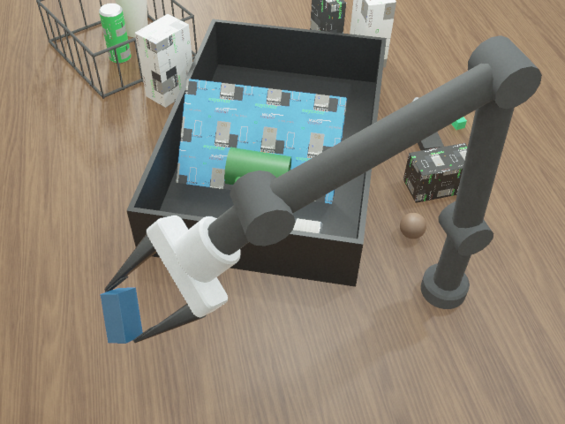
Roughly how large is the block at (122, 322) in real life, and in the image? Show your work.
Real size ≈ 7.4 cm
Edges: (117, 288), (126, 343)
Size in pixels = √((126 − 117)² + (343 − 288)²) = 56 px
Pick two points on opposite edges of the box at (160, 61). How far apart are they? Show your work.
Real size ≈ 11.4 cm
Edges: (140, 65), (191, 56)
Size in pixels = √((191 − 140)² + (65 − 56)²) = 52 px
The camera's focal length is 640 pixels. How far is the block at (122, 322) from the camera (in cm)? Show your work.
Depth = focal length × real size ÷ size in pixels = 640 × 7.4 ÷ 56 = 84.6 cm
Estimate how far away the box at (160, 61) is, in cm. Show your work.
Depth = focal length × real size ÷ size in pixels = 640 × 11.4 ÷ 52 = 140.3 cm
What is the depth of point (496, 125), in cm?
80.6
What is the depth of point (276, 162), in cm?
115.4
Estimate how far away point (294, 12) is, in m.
1.721
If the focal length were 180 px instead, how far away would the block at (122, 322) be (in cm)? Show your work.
Depth = focal length × real size ÷ size in pixels = 180 × 7.4 ÷ 56 = 23.8 cm
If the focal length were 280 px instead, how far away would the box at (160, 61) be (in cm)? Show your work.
Depth = focal length × real size ÷ size in pixels = 280 × 11.4 ÷ 52 = 61.4 cm
